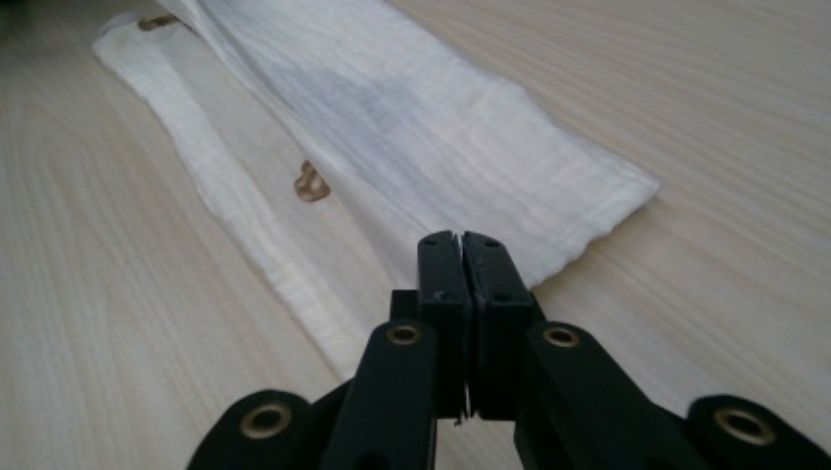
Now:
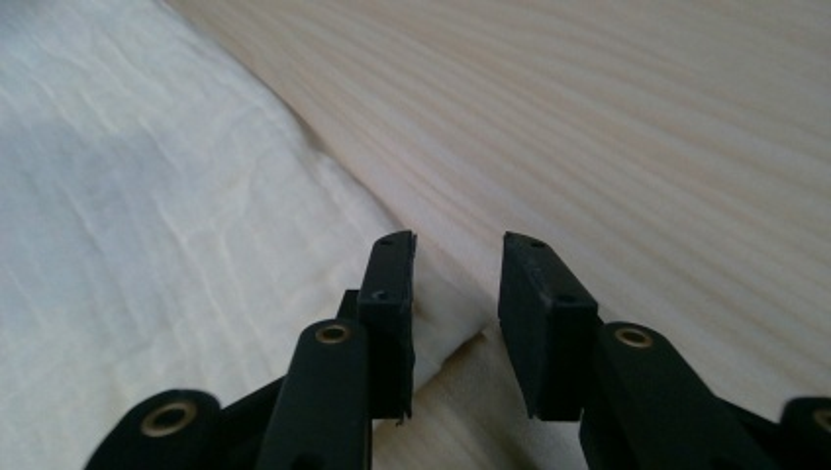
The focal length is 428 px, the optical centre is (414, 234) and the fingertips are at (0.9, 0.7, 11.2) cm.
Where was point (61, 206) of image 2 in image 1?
[351, 118]
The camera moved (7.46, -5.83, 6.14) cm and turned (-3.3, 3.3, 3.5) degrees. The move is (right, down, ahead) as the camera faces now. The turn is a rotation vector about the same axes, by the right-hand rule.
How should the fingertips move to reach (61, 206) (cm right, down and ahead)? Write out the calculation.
In image 1: (351, 118)
Lens distortion: small
Corrected for the turn = (351, 118) rotated by (3.3, -3.3, -3.5) degrees = (316, 95)
Shift in x = 316 − 61 = 255 px
Pixels from centre = 316 − 414 = -98 px
Depth = (focal length × move right − pixels from centre × move ahead) / shift = (428 × 7.46 − (-98) × 6.14) / 255 = (3192.88 − (-601.72)) / 255 = 3794.6 / 255 = 14.9 cm
Right of the camera ≈ -12.5 cm
Down from the camera ≈ -1.0 cm
From the fingertips = (right, down, depth) − fingertips = (-12.5, -1.0, 14.9) − (0.9, 0.7, 11.2) = (-13.4, -1.7, 3.7) cm
Between the fingers? no
